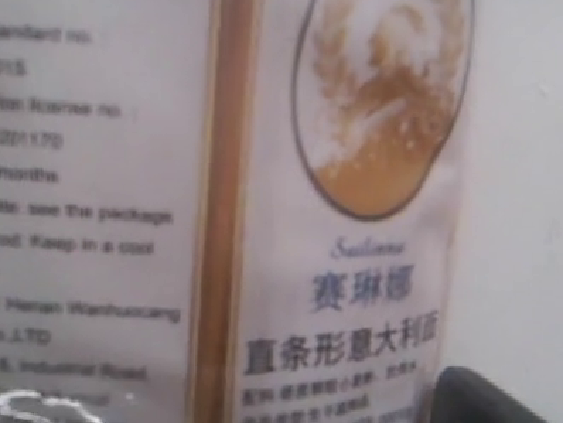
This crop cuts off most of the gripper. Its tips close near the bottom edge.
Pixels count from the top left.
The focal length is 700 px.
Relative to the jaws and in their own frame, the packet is 0.4 centimeters to the left, 2.5 centimeters up and 2.0 centimeters back.
